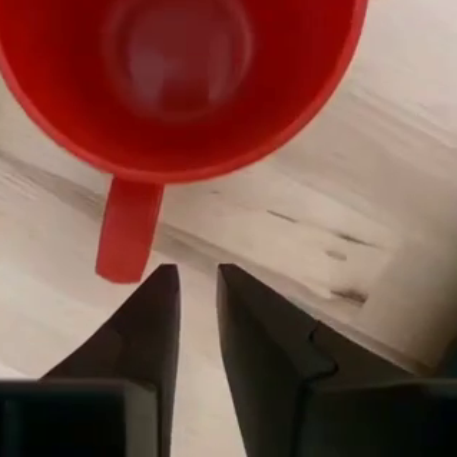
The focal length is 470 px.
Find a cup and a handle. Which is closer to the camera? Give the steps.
Cup: at (174, 43), depth ≈ 18.5 cm
Handle: at (132, 204), depth ≈ 12.4 cm
Comparison: 12.4 < 18.5
Closer to the camera: handle
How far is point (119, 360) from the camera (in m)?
0.06
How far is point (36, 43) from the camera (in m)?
0.13
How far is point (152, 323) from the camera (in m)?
0.07
